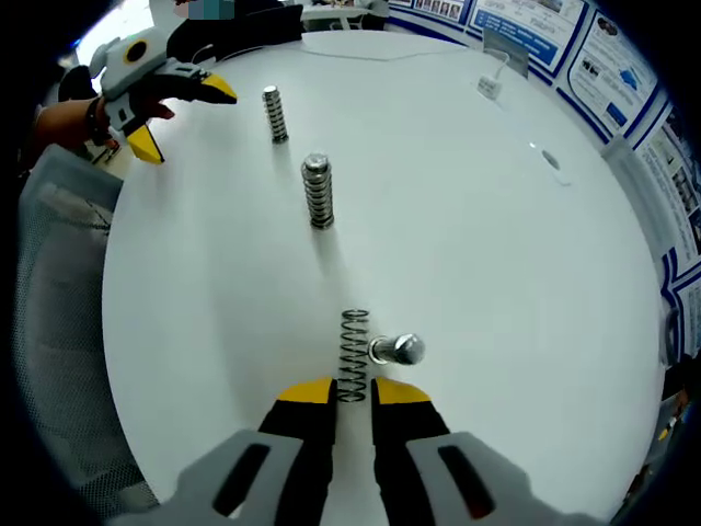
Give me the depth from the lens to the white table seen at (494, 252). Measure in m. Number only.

0.156

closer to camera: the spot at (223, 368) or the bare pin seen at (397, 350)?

bare pin seen at (397, 350)

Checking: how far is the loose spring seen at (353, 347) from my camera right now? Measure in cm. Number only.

12.7

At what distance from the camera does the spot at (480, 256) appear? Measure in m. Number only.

0.154

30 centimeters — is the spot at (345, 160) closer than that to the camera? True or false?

True

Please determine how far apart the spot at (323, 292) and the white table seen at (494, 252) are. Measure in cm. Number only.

13.1

